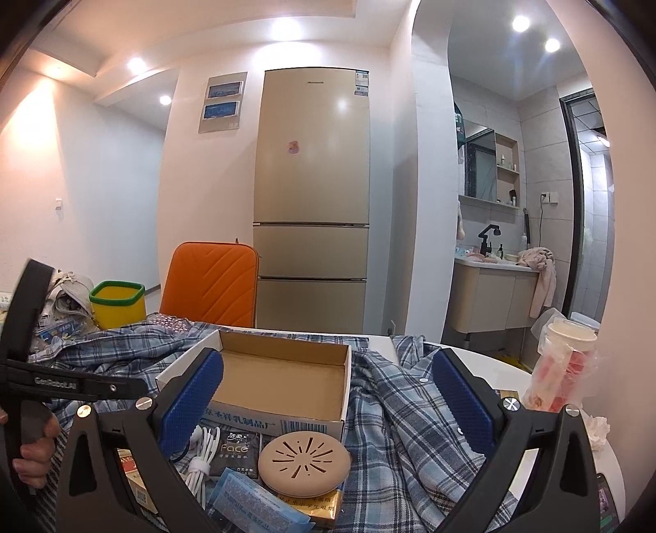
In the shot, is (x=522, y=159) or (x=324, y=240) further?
(x=522, y=159)

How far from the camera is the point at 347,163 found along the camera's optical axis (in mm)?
1031

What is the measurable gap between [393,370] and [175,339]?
40.7 centimetres

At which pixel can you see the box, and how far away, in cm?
[283, 377], 35.7 cm

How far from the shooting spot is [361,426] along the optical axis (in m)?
0.249

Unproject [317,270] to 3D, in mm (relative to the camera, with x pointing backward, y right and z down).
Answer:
(-1117, -44, -27)

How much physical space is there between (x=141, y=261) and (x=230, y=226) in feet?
6.987

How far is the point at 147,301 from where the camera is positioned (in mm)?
2651

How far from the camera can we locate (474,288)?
1.220m

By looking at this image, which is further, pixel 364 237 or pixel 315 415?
pixel 364 237

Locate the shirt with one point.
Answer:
[410, 431]

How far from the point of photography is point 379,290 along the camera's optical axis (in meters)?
1.684

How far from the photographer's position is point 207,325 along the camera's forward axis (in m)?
0.504

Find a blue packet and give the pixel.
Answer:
(258, 500)

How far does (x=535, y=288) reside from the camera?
1.231 meters

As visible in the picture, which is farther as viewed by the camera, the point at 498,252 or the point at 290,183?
the point at 498,252

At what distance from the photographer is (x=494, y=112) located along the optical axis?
139.6 cm

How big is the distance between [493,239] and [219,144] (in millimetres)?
2072

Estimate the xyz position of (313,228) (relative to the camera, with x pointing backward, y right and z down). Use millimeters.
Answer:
(-1082, -60, -206)

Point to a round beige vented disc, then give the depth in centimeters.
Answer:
(304, 461), 17.6 centimeters

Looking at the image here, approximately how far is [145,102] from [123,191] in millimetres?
1090
